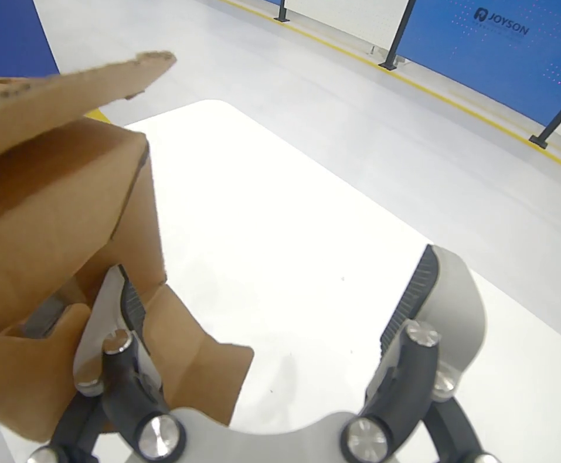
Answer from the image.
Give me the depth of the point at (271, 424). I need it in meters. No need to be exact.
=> 0.29 m
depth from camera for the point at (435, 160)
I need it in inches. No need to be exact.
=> 80 in
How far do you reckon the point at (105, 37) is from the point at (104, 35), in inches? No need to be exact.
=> 2 in
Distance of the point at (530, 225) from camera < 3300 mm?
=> Yes
